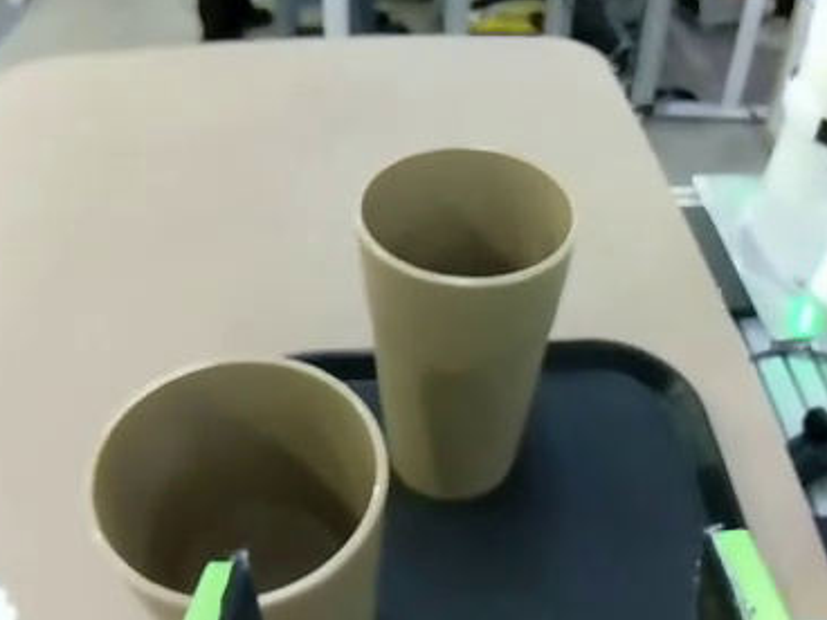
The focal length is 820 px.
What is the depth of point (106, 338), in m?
0.470
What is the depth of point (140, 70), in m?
0.712
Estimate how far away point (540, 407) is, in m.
0.439
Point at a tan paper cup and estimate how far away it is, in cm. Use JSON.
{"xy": [466, 232], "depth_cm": 35.9}
